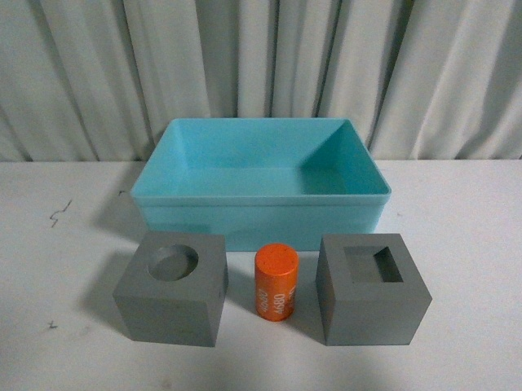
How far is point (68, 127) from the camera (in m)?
0.562
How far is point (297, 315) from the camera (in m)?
0.365
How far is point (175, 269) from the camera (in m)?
0.343
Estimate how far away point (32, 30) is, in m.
0.506
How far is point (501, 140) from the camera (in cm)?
63.8
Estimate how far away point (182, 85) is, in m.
0.560
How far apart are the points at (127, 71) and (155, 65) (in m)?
0.054
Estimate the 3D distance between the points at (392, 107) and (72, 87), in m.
0.561
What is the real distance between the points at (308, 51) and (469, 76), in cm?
29.8
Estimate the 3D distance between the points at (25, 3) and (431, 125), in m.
0.727
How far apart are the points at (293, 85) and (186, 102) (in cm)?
20.3
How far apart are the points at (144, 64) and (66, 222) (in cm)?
27.8
